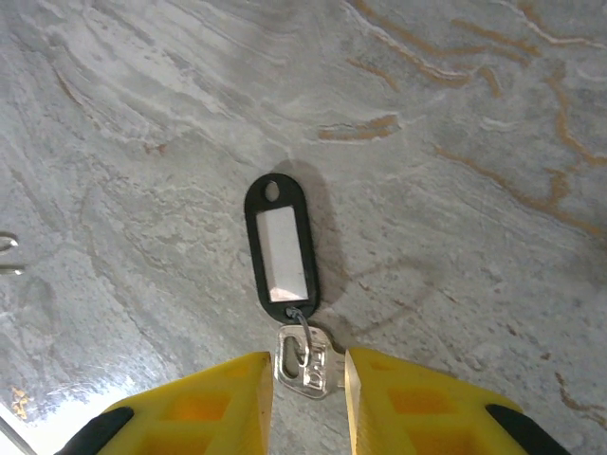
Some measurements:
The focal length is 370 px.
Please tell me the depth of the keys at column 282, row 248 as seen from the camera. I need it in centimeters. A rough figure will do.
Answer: 12
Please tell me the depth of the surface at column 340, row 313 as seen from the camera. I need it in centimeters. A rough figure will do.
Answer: 11
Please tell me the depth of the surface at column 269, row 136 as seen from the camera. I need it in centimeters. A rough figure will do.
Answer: 12
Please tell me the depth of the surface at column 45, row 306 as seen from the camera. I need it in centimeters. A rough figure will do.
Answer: 18
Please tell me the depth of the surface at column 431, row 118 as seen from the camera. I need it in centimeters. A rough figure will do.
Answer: 10
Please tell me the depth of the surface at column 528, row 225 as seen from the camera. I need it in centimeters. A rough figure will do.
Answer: 9
